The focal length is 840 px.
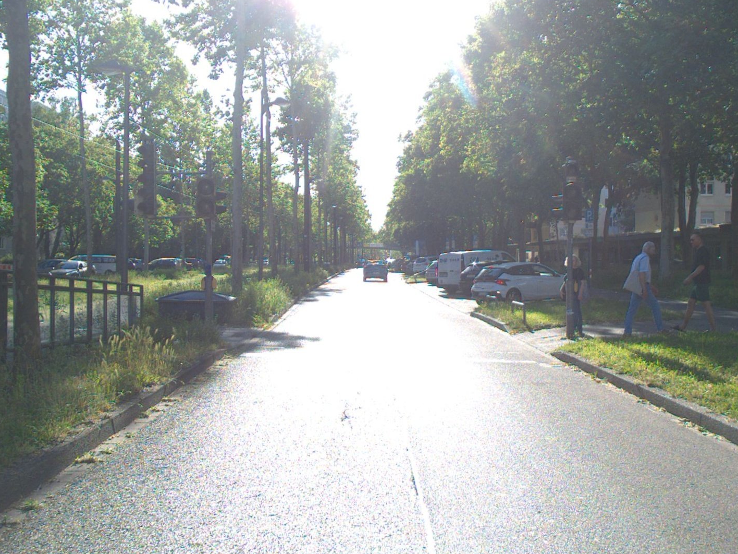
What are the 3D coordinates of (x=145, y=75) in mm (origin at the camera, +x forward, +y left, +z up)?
(54546, 14425, 12423)

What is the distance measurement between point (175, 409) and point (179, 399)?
20.7 inches

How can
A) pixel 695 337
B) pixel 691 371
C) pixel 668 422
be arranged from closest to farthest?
1. pixel 668 422
2. pixel 691 371
3. pixel 695 337

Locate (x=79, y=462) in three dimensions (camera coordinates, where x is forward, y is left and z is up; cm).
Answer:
(636, 216, -132)

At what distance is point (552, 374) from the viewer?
11784 millimetres

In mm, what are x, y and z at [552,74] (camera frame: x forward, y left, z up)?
(32989, -7251, 7615)

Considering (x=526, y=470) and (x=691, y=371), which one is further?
(x=691, y=371)

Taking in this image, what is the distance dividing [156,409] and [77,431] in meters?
1.84

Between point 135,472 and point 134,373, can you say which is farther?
point 134,373

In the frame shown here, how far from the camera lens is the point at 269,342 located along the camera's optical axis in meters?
15.5

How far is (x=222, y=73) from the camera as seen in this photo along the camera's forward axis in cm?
3399

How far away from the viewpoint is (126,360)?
10.1 metres

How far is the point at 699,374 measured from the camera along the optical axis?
396 inches

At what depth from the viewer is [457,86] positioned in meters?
49.7

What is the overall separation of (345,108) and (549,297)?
44804 mm

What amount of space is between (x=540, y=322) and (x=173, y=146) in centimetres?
5293

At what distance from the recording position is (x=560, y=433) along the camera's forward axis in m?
7.66

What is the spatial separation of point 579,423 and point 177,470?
3.94 metres

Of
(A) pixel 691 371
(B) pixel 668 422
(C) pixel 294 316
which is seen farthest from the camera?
(C) pixel 294 316

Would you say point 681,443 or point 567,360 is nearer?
point 681,443

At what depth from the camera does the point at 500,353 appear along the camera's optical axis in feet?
47.5

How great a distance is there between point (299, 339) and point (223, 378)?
5.54 m

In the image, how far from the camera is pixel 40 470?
5.75m
